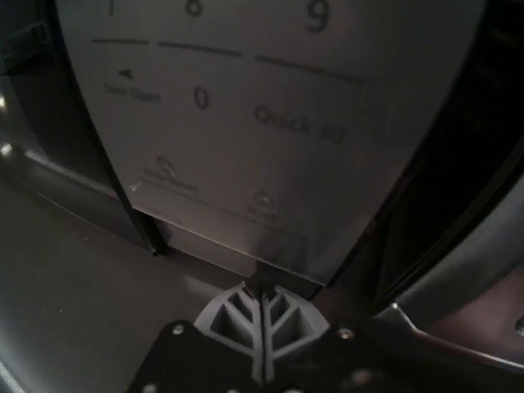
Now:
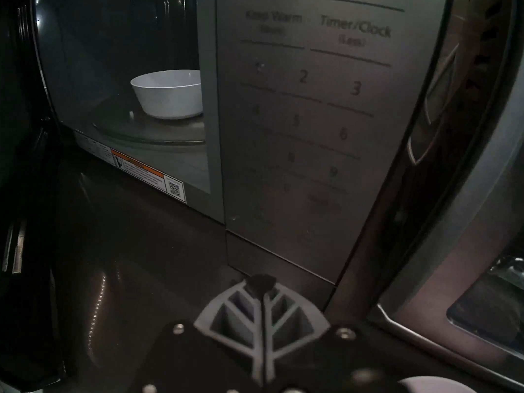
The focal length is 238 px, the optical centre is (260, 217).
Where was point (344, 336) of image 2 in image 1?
on the gripper
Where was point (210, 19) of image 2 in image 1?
out of view
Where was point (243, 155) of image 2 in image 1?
[98, 41]
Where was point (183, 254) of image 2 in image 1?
[99, 247]
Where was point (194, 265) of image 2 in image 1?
[115, 262]
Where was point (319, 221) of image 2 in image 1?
[290, 174]
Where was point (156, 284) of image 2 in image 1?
[64, 297]
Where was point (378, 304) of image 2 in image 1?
[394, 305]
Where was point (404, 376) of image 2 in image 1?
[422, 383]
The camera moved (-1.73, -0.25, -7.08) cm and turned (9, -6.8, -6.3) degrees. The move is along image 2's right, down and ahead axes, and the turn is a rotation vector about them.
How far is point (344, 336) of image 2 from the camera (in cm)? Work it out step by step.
In image 1: it moves with the camera, so can't triangulate
Depth by eye: about 6.8 cm
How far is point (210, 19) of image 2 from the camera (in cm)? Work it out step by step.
In image 1: out of view, so can't triangulate
Depth by eye: about 12.7 cm
